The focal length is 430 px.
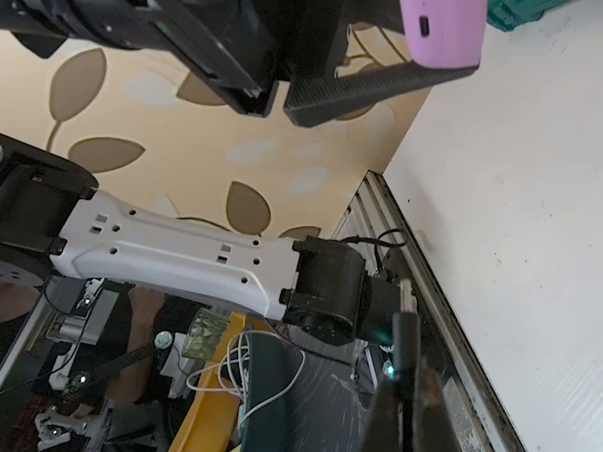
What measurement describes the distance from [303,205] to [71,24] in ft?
2.141

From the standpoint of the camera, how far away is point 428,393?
0.089 metres

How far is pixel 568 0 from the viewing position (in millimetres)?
384

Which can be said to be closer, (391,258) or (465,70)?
(465,70)

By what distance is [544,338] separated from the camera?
31.1 centimetres

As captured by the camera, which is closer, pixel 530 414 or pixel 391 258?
pixel 530 414

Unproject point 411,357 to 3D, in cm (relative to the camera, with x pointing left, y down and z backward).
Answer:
(-2.5, 2.7, -9.6)

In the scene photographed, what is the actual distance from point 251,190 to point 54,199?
0.366 meters

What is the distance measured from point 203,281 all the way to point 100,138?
1.277 ft

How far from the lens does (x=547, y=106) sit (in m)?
0.372

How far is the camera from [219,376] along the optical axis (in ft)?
2.748

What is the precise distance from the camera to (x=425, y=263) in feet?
1.673

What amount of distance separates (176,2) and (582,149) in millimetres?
338

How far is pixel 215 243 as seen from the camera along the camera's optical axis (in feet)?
1.450

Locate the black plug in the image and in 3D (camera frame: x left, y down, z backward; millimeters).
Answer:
[404,323], at (-25, 21, -101)

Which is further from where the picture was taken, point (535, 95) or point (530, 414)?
point (535, 95)

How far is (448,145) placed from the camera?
52.5 centimetres

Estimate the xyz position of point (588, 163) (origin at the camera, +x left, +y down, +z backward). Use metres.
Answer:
(-0.235, -0.046, -0.309)
